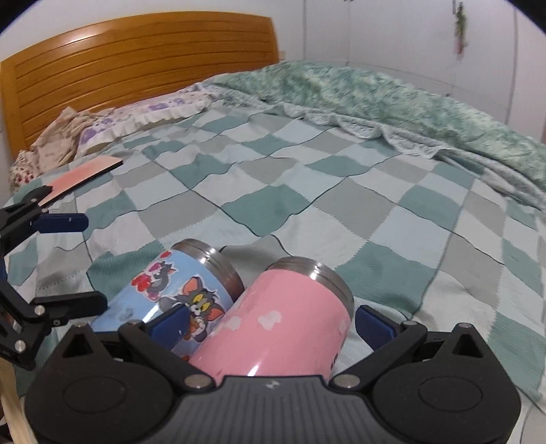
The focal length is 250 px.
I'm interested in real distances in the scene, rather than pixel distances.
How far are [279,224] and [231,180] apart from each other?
6.16 inches

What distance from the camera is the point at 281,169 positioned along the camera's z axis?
462mm

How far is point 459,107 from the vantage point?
1.767ft

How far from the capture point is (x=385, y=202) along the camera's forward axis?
371 millimetres

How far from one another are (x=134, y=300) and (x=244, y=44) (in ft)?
5.811

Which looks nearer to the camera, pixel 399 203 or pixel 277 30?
pixel 399 203

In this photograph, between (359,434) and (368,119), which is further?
(368,119)

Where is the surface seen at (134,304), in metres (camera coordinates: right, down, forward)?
(-0.091, 0.037, 0.145)

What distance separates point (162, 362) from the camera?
63mm

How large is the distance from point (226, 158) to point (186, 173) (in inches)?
3.63

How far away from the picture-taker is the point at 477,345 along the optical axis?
61 mm

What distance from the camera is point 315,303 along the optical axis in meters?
0.153

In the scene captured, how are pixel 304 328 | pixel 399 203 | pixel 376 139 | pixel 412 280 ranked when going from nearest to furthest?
1. pixel 304 328
2. pixel 412 280
3. pixel 399 203
4. pixel 376 139

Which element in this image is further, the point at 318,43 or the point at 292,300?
the point at 318,43

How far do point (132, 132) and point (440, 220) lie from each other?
3.036ft

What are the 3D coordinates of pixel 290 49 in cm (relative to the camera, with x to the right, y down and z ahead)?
(13.4, -165.0, 164.9)

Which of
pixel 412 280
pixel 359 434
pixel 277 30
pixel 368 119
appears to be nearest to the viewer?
pixel 359 434

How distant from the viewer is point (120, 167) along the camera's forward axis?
1.692ft

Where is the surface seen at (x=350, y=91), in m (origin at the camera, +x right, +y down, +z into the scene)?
(0.278, -0.566, 0.768)

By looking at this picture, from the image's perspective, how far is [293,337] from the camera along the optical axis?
0.448 feet

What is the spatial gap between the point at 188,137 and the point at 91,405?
702 millimetres

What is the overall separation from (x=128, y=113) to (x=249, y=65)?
104.8 centimetres

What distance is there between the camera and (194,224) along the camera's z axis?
33.9 cm
